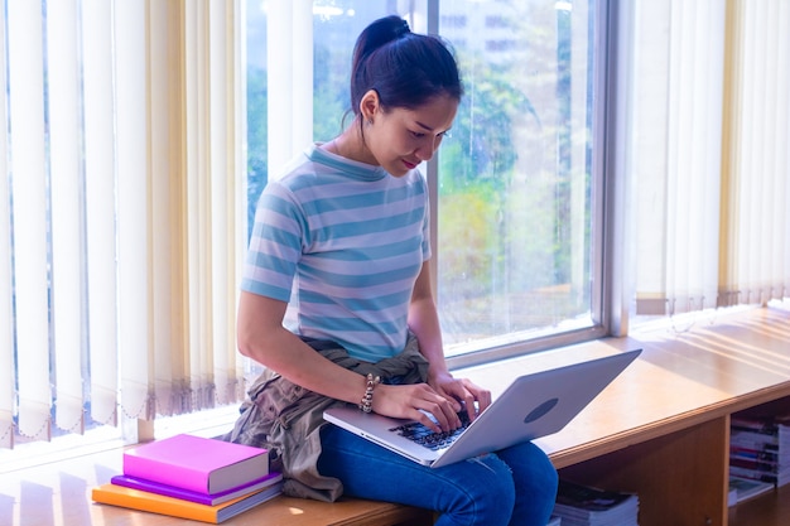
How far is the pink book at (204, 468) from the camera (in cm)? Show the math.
Edges: (130, 449), (265, 475)
Actual size ≈ 23.0 cm
Size in the image = sqrt((265 - 130)^2 + (475 - 449)^2) = 137 px
Focal length ≈ 1830 px
Depth = focal length * actual size / size in the image = 1830 * 23.0 / 137 = 307.2 cm
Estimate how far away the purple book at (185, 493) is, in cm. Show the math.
Edges: (110, 482), (282, 479)
Actual size ≈ 28.5 cm
Size in the image = sqrt((282 - 110)^2 + (482 - 479)^2) = 172 px
Depth = focal length * actual size / size in the image = 1830 * 28.5 / 172 = 303.2 cm
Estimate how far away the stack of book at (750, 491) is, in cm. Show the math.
Edges: (728, 488), (774, 488)
Actual size ≈ 10.4 cm
Size in the image = 774 - 728 = 46 px
Depth = focal length * actual size / size in the image = 1830 * 10.4 / 46 = 413.7 cm
